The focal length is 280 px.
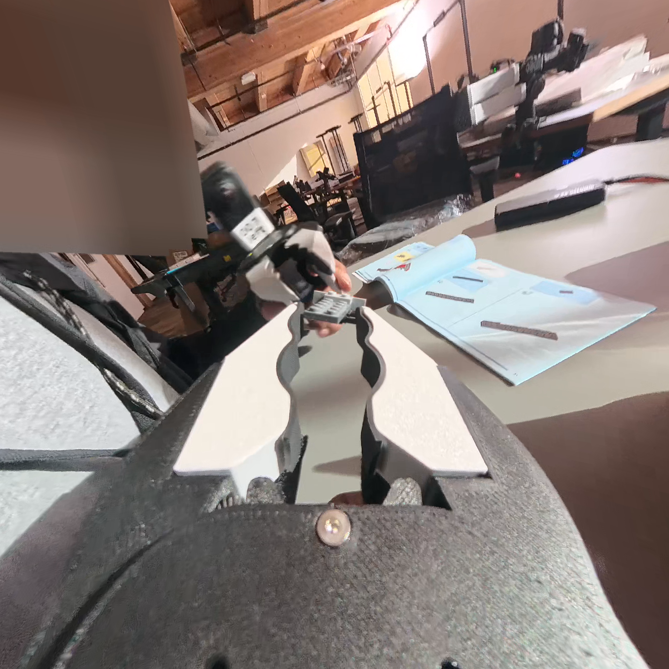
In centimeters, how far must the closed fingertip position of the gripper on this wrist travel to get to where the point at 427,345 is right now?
16.3

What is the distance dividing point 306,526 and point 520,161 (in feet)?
4.79

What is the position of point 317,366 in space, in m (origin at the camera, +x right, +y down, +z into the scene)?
(-0.019, 0.037, 0.326)

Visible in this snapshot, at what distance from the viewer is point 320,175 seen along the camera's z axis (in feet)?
12.57

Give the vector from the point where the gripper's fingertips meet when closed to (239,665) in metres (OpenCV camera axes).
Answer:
(-0.011, 0.058, -0.116)

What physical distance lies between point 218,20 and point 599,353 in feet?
20.86

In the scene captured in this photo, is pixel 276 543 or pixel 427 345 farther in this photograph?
pixel 427 345

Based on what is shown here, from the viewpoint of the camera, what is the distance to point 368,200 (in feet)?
4.63

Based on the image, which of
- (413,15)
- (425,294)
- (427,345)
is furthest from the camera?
(413,15)

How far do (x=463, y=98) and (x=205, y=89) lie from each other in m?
5.21

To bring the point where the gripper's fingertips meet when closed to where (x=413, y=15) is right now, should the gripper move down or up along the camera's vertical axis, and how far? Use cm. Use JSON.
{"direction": "up", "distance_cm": 557.6}

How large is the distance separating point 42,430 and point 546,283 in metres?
0.41

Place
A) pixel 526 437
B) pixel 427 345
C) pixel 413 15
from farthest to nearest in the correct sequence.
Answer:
pixel 413 15
pixel 427 345
pixel 526 437

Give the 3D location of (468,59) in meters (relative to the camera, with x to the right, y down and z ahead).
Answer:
(1.599, -3.279, 3.342)

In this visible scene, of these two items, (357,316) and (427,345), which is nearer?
(357,316)

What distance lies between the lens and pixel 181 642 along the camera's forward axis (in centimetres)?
3.8

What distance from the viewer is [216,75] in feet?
14.62

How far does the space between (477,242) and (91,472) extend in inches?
19.75

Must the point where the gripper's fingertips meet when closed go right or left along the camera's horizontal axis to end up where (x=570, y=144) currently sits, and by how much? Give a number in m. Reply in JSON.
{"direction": "right", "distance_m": 0.842}

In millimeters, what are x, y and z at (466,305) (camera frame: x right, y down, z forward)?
(145, -32, 309)

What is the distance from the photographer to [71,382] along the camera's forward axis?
0.17 m

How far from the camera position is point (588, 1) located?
2845mm

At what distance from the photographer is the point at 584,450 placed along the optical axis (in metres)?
0.16

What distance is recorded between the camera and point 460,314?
11.85 inches

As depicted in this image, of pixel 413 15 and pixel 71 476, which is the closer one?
pixel 71 476

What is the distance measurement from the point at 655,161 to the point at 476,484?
646 mm

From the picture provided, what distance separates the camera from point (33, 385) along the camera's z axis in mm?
155
